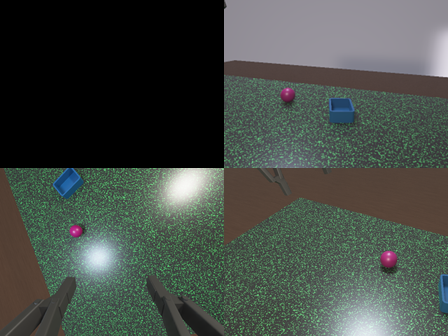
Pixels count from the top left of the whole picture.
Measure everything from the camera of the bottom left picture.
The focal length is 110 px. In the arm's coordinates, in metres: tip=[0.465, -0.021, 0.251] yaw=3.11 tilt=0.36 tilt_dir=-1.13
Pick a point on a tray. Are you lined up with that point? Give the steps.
Tray: pixel (67, 182)
Where the gripper would land: (122, 254)
Gap right in the image ≈ -0.194 m
Gap up in the image ≈ 0.264 m
Image right, in the arm's axes = (cos(yaw), sin(yaw)) = (cos(3.11), sin(3.11)) = (-1.000, 0.032)
Image up, in the arm's axes = (-sin(yaw), cos(yaw)) = (-0.032, -1.000)
Move = gap right * image right + gap up * image up = -0.194 * (-1.000, 0.032) + 0.264 * (-0.032, -1.000) = (0.186, -0.270) m
Target = tip + move = (0.465, -0.021) + (0.186, -0.270) = (0.651, -0.291) m
Length of the move = sqrt(0.186^2 + (-0.270)^2) = 0.328 m
Lined up (within 0.02 m)? 0.328 >= 0.02, so no
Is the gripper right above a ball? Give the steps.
Ball: pixel (76, 231)
Where the gripper would land: (122, 254)
Gap right in the image ≈ -0.150 m
Gap up in the image ≈ 0.083 m
Image right, in the arm's axes = (cos(yaw), sin(yaw)) = (cos(3.11), sin(3.11)) = (-1.000, 0.032)
Image up, in the arm's axes = (-sin(yaw), cos(yaw)) = (-0.032, -1.000)
Move = gap right * image right + gap up * image up = -0.150 * (-1.000, 0.032) + 0.083 * (-0.032, -1.000) = (0.147, -0.088) m
Target = tip + move = (0.465, -0.021) + (0.147, -0.088) = (0.612, -0.109) m
Length of the move = sqrt(0.147^2 + (-0.088)^2) = 0.171 m
Lined up (within 0.02 m)? 0.171 >= 0.02, so no
